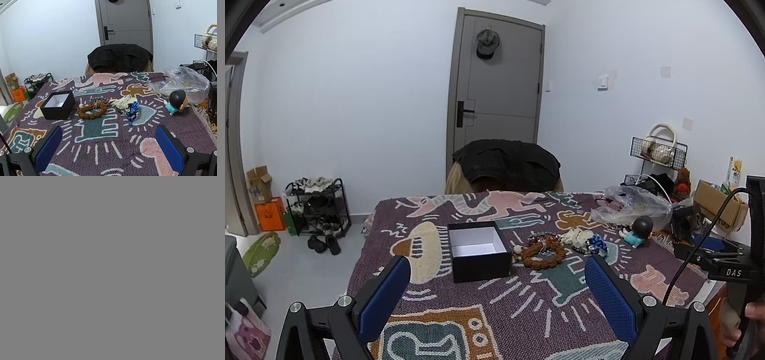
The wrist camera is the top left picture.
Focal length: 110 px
How much distance separates the camera from the purple patterned cloth located at (121,150)?

It's roughly 24 centimeters from the lens.

What distance separates the purple patterned cloth located at (121,150) from the spot at pixel (83,61)?

I'd say 179 centimeters.

How far away does the spot at pixel (137,76) sit from the point where this was shot?

Roughly 61 centimeters.

How far from the camera would you say the spot at pixel (105,125) is?

Around 33 centimeters.

please estimate depth for the spot at pixel (16,90)

The depth is 194 centimeters.

In this picture, how far from the camera is the spot at pixel (83,61)?

Roughly 186 centimeters.

